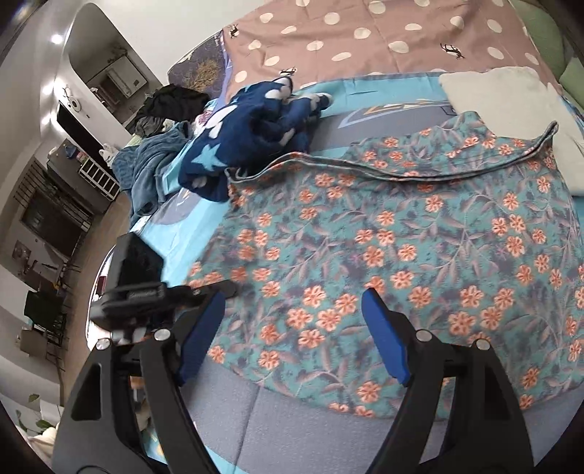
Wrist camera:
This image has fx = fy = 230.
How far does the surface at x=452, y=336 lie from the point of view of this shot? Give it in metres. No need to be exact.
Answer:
0.13 m
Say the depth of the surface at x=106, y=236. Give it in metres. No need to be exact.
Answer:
2.54 m
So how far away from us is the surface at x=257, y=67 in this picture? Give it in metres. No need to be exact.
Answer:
0.80 m
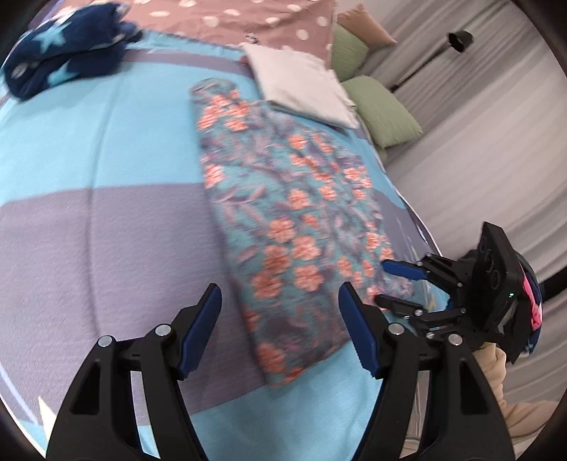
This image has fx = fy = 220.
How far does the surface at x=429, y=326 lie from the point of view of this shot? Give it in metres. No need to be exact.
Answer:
0.17 m
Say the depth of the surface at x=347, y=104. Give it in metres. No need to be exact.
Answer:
0.38 m
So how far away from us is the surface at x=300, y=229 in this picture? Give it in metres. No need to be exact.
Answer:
0.18 m
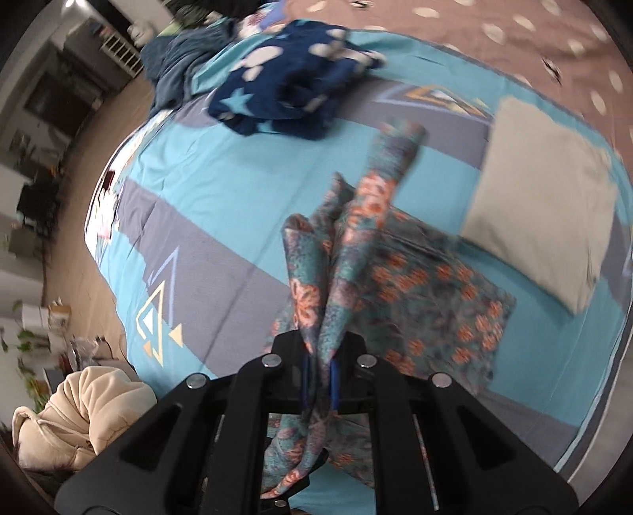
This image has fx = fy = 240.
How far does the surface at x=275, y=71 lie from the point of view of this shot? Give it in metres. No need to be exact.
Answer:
0.27 m
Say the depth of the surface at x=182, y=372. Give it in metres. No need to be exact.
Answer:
0.32 m
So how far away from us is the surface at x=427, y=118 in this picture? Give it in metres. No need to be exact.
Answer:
0.31 m
